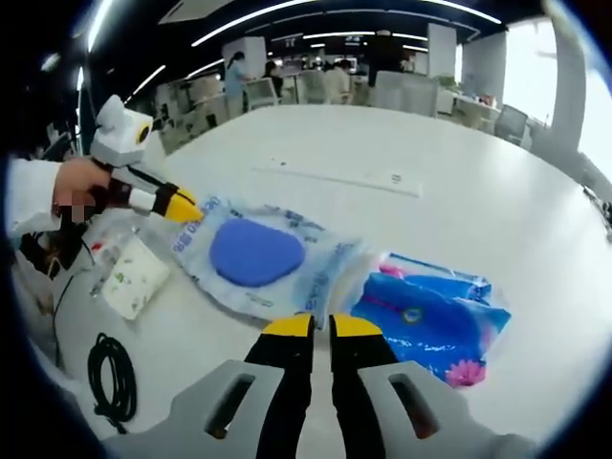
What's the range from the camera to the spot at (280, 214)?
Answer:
23.8 cm
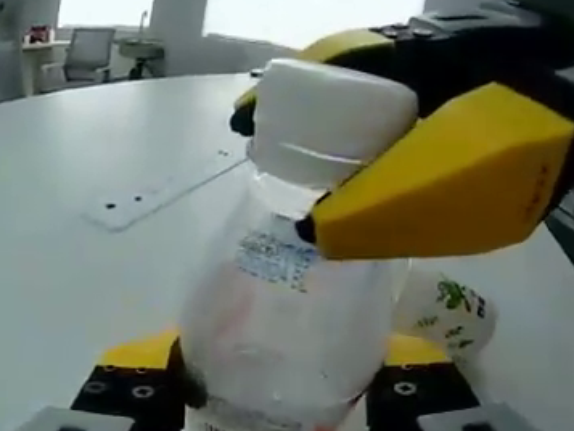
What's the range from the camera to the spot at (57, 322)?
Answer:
17.9 cm
